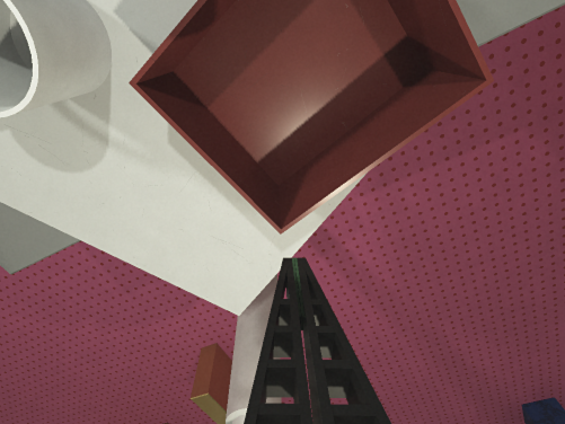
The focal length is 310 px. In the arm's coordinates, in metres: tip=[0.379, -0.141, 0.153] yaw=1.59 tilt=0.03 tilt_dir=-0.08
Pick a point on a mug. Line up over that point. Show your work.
Mug: pixel (2, 46)
Spot straight below the gripper: (279, 133)
Error right in the image ≈ -0.210 m
Error up in the image ≈ 0.068 m
Image right, in the arm's axes = (cos(yaw), sin(yaw)) = (cos(1.59), sin(1.59)) = (-0.019, 1.000)
Image up, in the arm's axes = (-sin(yaw), cos(yaw)) = (-1.000, -0.019)
Move = error right * image right + error up * image up = -0.210 * (-0.019, 1.000) + 0.068 * (-1.000, -0.019) = (-0.064, -0.211) m
Target = tip + move = (0.379, -0.141) + (-0.064, -0.211) = (0.315, -0.352) m
Distance to move = sqrt((-0.064)^2 + (-0.211)^2) = 0.220 m
Lined up before moving (within 0.02 m)? 0.220 >= 0.02, so no
